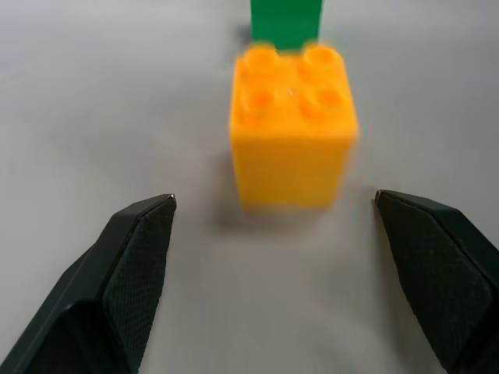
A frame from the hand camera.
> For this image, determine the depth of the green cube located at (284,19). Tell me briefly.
Looks like 12.9 cm.
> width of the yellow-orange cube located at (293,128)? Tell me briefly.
I'd put it at 3.1 cm.
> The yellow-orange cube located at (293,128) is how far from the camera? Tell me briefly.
Roughly 7.5 cm.
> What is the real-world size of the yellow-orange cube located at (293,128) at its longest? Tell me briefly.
4.6 cm or so.
